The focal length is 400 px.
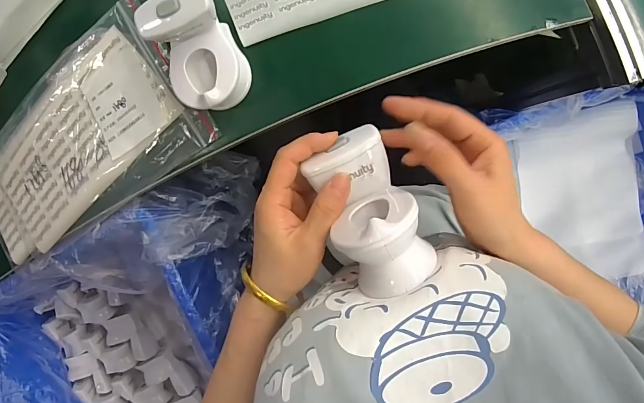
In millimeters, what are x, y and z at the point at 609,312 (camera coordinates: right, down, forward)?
(255, 87, 276)

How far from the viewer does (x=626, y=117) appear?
0.78 metres

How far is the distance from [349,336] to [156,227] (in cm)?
26.5

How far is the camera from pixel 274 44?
378mm

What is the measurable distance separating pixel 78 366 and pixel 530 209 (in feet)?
3.63

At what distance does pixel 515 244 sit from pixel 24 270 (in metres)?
0.58

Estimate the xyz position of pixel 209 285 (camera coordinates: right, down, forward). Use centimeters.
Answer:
(-13.5, 9.9, 45.9)

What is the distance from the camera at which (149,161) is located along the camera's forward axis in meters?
0.39

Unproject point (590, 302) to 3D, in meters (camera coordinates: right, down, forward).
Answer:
(0.231, 0.078, 0.278)

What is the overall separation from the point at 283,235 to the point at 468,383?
0.549 feet

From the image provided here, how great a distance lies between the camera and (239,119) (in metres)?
0.38

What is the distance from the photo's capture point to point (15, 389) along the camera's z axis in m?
0.53

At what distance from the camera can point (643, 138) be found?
764mm

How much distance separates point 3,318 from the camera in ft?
1.84

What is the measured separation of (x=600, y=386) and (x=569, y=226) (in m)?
0.86

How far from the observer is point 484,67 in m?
1.09

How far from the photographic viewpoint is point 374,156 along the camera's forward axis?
30.5cm
